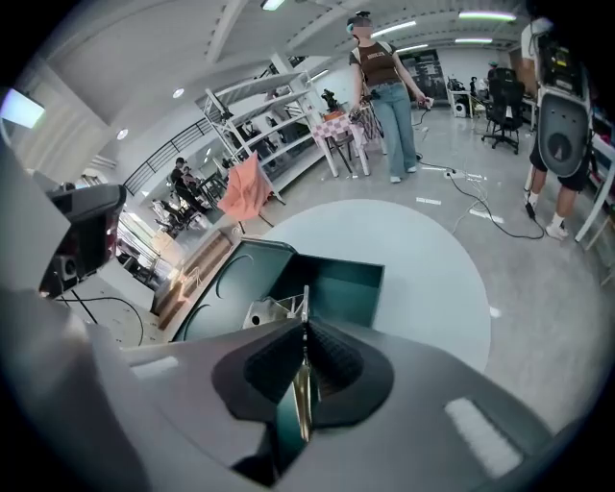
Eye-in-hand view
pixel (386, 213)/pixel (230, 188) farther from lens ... Pixel (230, 188)
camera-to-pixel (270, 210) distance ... 7.4 feet
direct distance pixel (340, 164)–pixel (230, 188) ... 6.1 feet
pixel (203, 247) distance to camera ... 6.7 feet
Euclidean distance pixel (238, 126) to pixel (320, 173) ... 5.6 feet
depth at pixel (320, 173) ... 7.8 feet
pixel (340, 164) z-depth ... 7.4 feet
